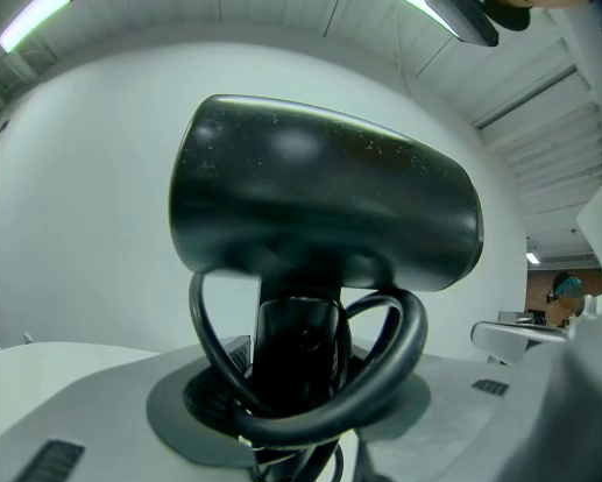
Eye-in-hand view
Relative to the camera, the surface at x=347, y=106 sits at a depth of 70.3 cm.
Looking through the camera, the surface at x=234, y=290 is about 49.2 cm away.
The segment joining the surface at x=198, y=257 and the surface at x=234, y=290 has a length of 46.5 cm.
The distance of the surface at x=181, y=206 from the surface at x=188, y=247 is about 2.0 cm.
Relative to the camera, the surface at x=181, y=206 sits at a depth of 6.0 cm.
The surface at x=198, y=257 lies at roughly 7.5 cm from the camera.
